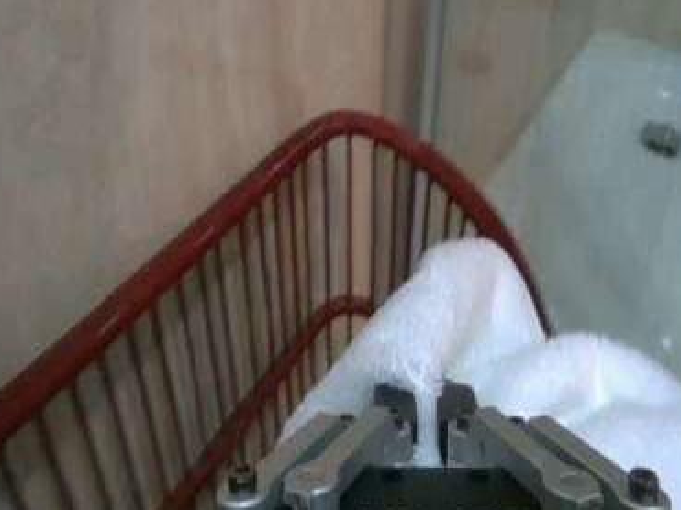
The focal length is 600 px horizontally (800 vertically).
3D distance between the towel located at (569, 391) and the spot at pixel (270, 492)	4.2 inches.
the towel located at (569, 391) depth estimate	7.6 inches.
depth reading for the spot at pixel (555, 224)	20.1 inches.
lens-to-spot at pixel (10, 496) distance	13.0 inches.
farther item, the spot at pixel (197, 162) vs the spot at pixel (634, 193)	The spot at pixel (634, 193).
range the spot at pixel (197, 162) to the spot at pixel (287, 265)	4.3 inches.
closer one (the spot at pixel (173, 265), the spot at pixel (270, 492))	The spot at pixel (270, 492).
